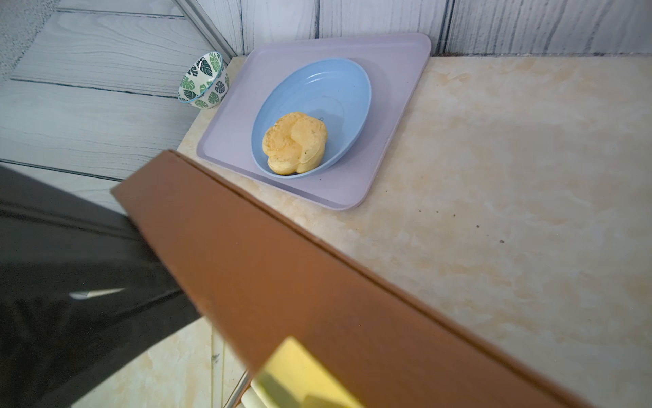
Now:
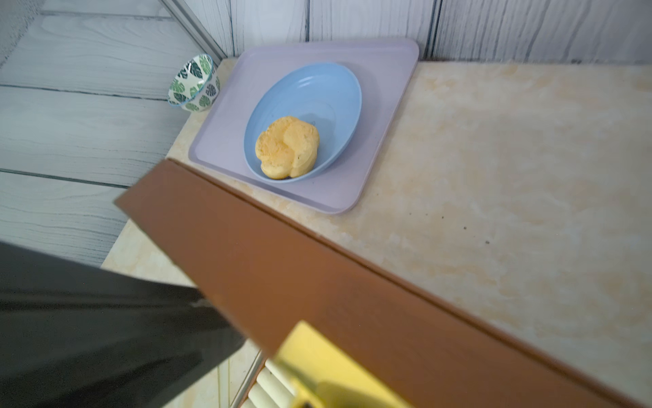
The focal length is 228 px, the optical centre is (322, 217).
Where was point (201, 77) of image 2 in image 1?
[210, 74]
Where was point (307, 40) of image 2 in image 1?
[316, 37]
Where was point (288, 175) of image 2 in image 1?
[295, 171]
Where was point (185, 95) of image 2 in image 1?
[195, 92]
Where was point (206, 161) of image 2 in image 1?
[214, 157]
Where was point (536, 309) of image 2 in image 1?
[554, 313]
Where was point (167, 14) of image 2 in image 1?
[179, 13]
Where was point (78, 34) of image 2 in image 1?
[92, 31]
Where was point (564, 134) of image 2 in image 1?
[586, 129]
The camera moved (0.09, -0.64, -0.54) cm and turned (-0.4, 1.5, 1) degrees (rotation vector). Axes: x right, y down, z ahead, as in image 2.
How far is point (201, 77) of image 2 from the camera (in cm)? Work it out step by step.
Match in image 1: (210, 74)
Lens distortion: small, but non-square pixels can throw off triangulation
Depth by eye: about 49.6 cm
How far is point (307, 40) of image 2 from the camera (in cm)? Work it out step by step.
Match in image 1: (316, 37)
Lens distortion: small, but non-square pixels can throw off triangulation
Depth by eye: about 41.0 cm
